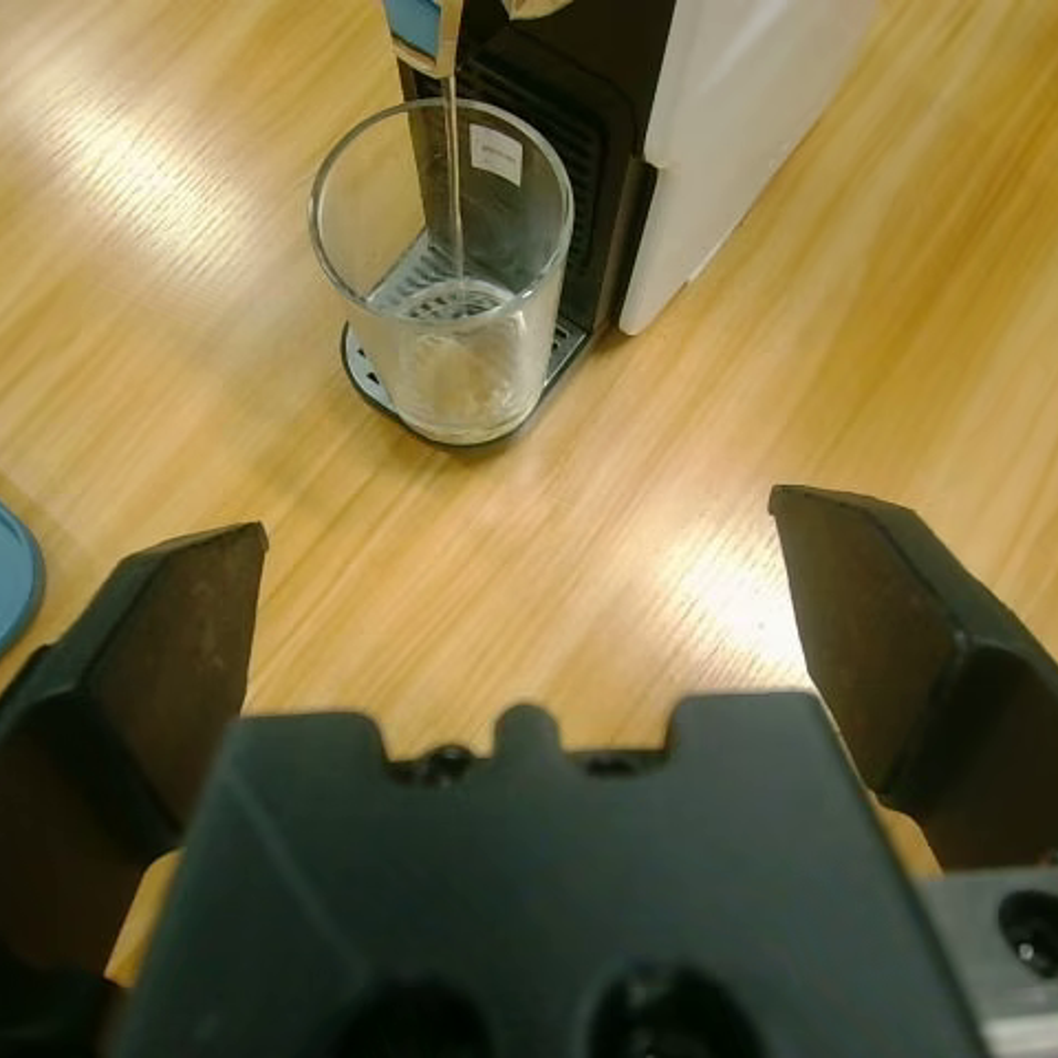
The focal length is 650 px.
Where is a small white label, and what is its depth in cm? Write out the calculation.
Pixel: (490, 153)
Edge pixels: (470, 142), (521, 164)
Size in the image = √((521 − 470)² + (164 − 142)²) = 56 px
Actual size ≈ 1.7 cm
Depth = focal length × actual size / size in the image = 650 × 1.7 / 56 = 19.7 cm
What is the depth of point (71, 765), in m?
0.08
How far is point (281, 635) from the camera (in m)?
0.26
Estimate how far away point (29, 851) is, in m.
0.07
